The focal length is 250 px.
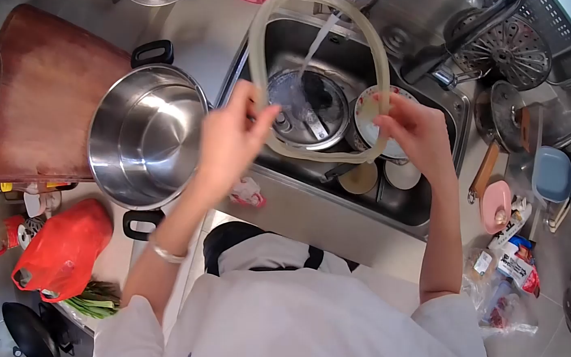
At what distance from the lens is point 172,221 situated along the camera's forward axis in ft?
0.856

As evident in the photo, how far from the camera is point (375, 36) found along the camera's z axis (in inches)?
9.36

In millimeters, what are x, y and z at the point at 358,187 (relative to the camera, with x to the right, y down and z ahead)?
(207, 22, 687)

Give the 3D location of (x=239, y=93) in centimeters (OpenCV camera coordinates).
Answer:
(-4.6, -9.1, 24.9)

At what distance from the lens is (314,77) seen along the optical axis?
682 millimetres

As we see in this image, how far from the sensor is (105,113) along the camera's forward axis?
34.5 cm

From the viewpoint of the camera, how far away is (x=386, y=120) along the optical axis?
275 mm

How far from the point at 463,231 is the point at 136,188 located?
77.3cm

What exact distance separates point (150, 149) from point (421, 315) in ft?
1.988

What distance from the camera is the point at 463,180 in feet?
1.693

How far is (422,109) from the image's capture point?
242 millimetres

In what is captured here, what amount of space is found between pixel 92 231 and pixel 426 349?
0.600 m

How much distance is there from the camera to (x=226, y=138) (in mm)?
246

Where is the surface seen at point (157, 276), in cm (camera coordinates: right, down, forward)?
(-15.9, 11.9, 26.3)

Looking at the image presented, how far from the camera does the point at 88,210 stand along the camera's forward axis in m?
0.449
